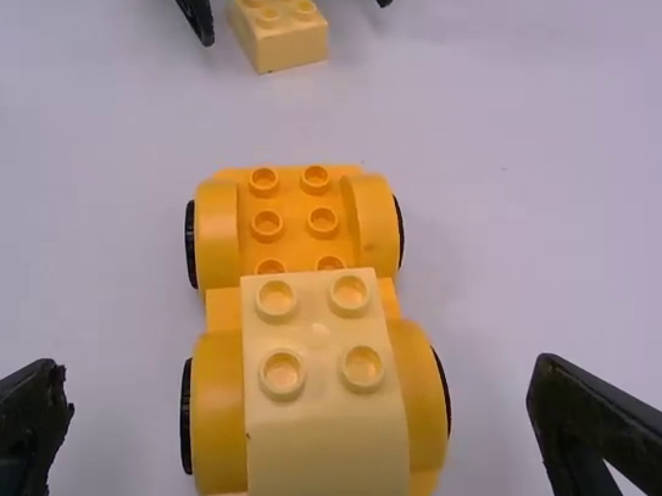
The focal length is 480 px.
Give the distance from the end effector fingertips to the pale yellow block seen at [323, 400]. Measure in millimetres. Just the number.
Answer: 6
